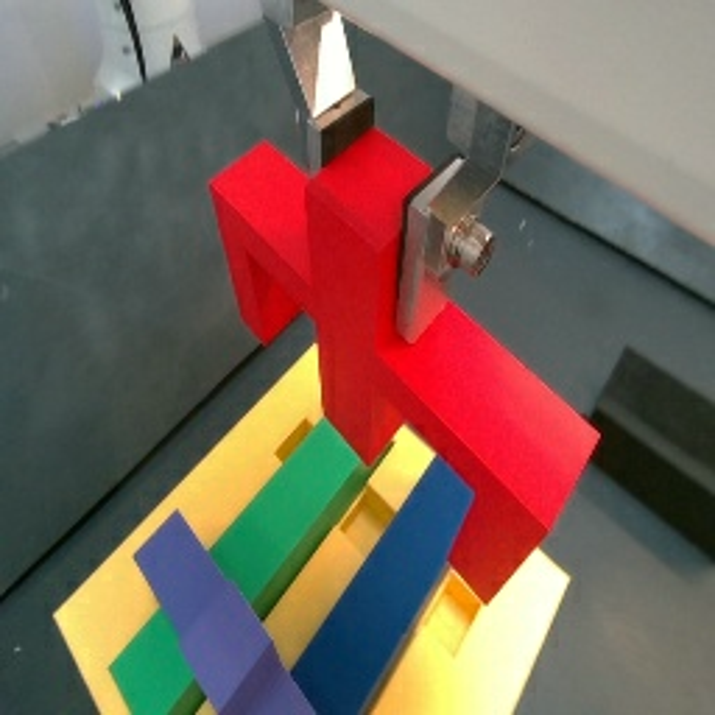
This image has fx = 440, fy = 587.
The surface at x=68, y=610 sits 26.8 centimetres from the camera.
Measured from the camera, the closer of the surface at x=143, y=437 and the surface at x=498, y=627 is the surface at x=498, y=627.
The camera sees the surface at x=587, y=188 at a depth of 53.3 centimetres.
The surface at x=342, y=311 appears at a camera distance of 14.4 centimetres.
